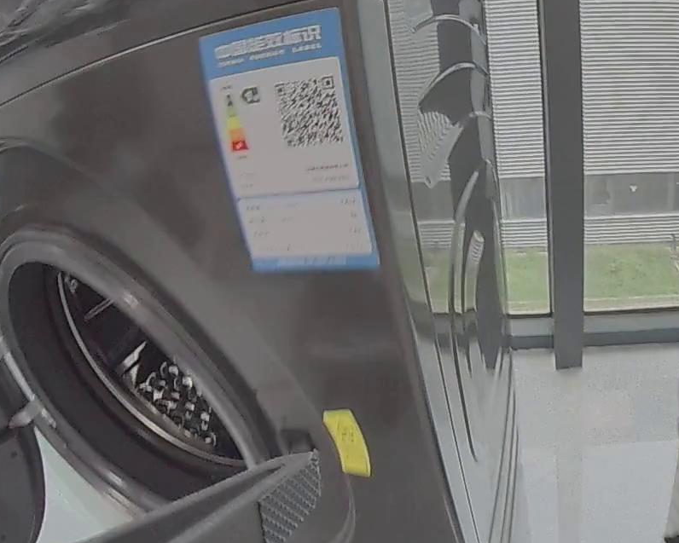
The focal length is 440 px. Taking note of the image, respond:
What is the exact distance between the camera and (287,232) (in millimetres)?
212

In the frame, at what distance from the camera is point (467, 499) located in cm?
30.4

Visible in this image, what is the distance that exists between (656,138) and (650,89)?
0.110 m

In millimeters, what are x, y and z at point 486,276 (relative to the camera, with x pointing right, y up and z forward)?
(138, -6, 407)

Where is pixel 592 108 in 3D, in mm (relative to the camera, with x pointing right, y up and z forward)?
(507, 346, 775)

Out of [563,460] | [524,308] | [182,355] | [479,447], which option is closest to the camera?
[182,355]

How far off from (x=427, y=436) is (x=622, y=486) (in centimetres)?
61.0

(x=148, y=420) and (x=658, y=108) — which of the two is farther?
(x=658, y=108)

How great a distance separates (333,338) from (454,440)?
114 millimetres

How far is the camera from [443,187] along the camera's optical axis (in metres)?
0.266

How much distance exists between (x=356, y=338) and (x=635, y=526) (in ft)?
2.126

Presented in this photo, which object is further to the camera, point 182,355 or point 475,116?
point 475,116

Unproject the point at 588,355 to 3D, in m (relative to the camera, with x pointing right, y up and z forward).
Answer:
(0.565, -0.212, 0.917)

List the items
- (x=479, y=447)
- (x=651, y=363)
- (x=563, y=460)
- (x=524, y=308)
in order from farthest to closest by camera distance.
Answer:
(x=524, y=308)
(x=651, y=363)
(x=563, y=460)
(x=479, y=447)

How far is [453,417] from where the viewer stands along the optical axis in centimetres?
27.6

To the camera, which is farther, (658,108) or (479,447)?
(658,108)

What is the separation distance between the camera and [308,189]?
0.196 metres

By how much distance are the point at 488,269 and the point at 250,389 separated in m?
0.248

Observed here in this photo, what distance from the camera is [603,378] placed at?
84.0 cm

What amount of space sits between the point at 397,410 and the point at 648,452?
0.693 m

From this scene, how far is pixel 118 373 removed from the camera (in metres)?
0.564

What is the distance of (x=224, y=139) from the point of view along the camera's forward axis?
20.2cm

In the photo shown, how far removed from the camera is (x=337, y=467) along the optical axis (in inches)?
11.56
